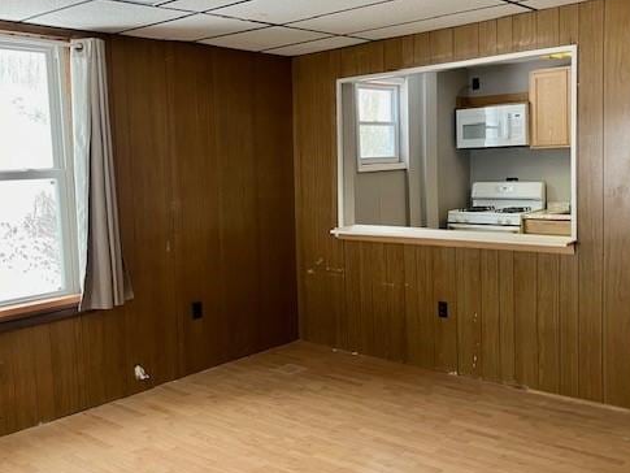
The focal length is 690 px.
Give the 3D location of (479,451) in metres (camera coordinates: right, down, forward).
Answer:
(0.81, 1.05, 3.38)

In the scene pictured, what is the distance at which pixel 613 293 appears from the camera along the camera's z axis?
3806 millimetres

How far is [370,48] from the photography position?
4781mm

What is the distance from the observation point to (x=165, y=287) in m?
4.53

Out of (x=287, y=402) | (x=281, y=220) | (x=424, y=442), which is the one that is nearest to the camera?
(x=424, y=442)

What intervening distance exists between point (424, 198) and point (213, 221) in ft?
8.26

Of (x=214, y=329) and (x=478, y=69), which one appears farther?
(x=478, y=69)

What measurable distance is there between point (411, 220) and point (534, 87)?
1.63 m

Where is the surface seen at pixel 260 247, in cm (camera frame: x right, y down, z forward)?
(-41, 8, 517)

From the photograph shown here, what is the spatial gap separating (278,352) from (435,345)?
123 centimetres

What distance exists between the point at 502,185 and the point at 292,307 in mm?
2603

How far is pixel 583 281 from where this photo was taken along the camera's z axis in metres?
3.91

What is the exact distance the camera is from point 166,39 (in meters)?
4.40

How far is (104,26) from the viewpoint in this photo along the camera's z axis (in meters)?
3.90

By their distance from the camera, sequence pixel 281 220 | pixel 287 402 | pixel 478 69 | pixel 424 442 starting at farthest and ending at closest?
pixel 478 69
pixel 281 220
pixel 287 402
pixel 424 442

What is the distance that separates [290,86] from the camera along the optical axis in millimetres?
5314

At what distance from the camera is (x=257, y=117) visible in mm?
5093

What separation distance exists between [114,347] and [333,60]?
2523 millimetres

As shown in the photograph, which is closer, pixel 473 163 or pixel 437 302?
pixel 437 302

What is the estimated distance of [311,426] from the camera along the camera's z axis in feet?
12.3

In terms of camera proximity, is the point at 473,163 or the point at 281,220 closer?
the point at 281,220

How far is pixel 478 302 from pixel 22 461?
2.77m

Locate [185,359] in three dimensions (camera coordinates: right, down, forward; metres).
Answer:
(-0.88, 0.84, 4.68)
